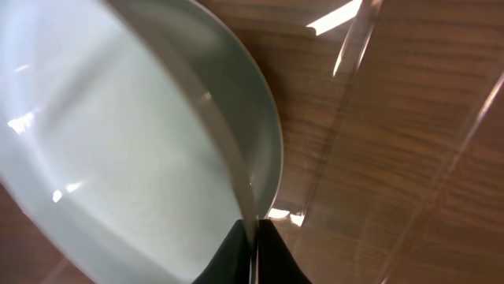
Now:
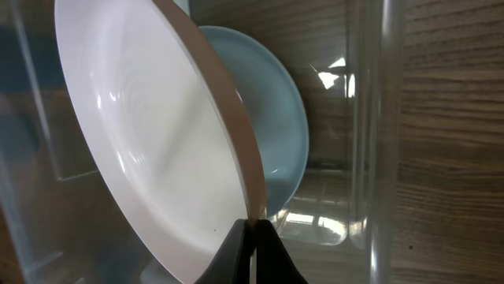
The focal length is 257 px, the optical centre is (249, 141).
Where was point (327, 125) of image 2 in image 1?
[310, 169]
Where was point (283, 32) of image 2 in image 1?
[283, 34]
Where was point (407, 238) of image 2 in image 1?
out of view
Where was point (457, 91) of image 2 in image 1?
[465, 167]
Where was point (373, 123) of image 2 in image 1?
[364, 179]
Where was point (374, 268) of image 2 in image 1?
out of view
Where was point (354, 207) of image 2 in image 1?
[315, 260]
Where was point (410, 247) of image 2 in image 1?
out of view
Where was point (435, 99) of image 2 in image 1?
[439, 170]
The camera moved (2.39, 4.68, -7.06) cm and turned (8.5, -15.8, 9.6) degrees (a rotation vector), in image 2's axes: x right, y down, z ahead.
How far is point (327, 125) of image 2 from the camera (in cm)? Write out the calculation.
Match in image 1: (310, 169)
Lens distortion: small
Without the rotation = (310, 169) rotated by (-8.5, 15.8, -9.6) degrees = (403, 195)
Parallax in x = 403 - 327 = 76 px
Pixels from centre = 403 - 249 = 154 px
Depth = (focal length * move right - pixels from centre * move ahead) / parallax = (257 * 2.39 - 154 * (-7.06)) / 76 = (614.23 - (-1087.24)) / 76 = 1701.47 / 76 = 22.4 cm
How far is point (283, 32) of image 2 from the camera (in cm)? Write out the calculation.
Match in image 1: (283, 34)
Lens distortion: small
Without the rotation = (283, 34) rotated by (-8.5, 15.8, -9.6) degrees = (340, 61)
Parallax in x = 340 - 283 = 57 px
Pixels from centre = 340 - 249 = 91 px
Depth = (focal length * move right - pixels from centre * move ahead) / parallax = (257 * 2.39 - 91 * (-7.06)) / 57 = (614.23 - (-642.46)) / 57 = 1256.69 / 57 = 22.0 cm
